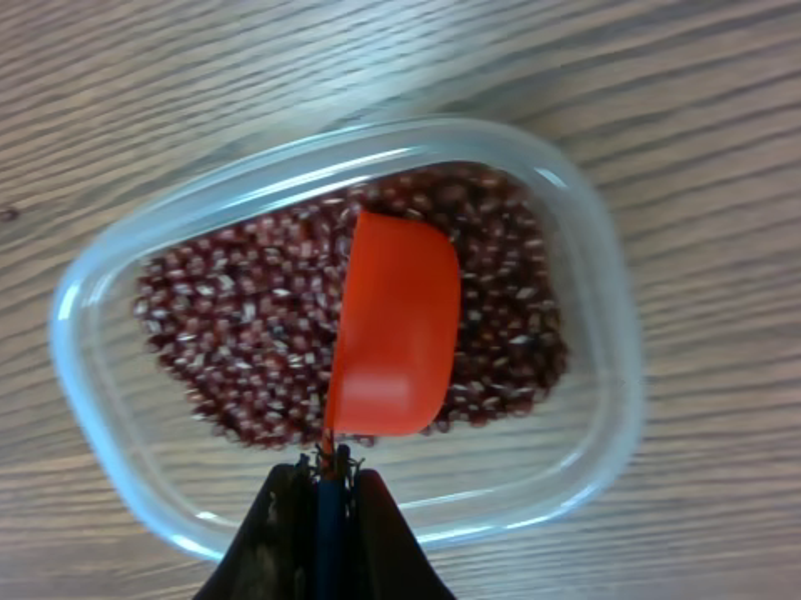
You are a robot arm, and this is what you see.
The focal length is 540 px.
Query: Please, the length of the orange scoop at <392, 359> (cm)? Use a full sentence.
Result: Measured along its longest side, the orange scoop at <392, 359> is about 5.9 centimeters.
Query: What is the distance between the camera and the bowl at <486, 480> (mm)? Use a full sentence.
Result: The camera is separated from the bowl at <486, 480> by 236 millimeters.
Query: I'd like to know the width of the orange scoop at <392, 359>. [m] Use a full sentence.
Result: The width across the orange scoop at <392, 359> works out to 0.031 meters.
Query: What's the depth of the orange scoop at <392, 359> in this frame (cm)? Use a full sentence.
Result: In camera coordinates, the orange scoop at <392, 359> has a depth of 13.4 centimeters.
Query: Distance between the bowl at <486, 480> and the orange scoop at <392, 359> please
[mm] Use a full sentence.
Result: The orange scoop at <392, 359> lies at a distance from the bowl at <486, 480> of about 131 millimeters.
